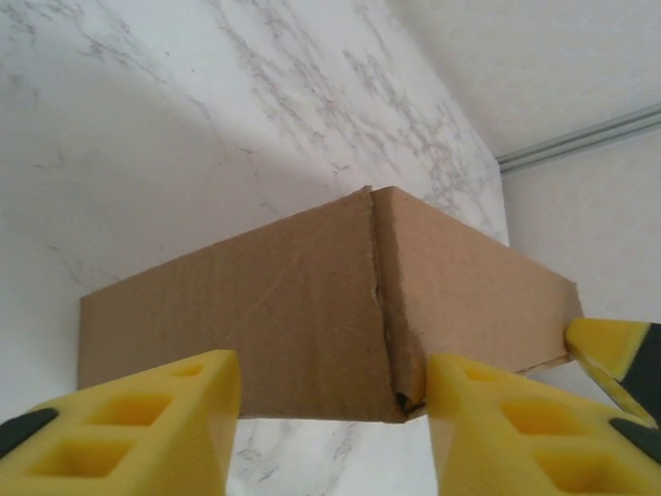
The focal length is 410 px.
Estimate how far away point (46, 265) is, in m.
0.176
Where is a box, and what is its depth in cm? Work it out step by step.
Pixel: (334, 299)
Opposite edges: (284, 219), (358, 420)
Apparent size = √((358 − 284)² + (420 − 219)²) = 214 px
True size ≈ 5.6 cm
Depth = focal length × true size / apparent size = 410 × 5.6 / 214 = 10.7 cm
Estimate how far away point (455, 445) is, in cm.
7.3
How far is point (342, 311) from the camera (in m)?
0.099
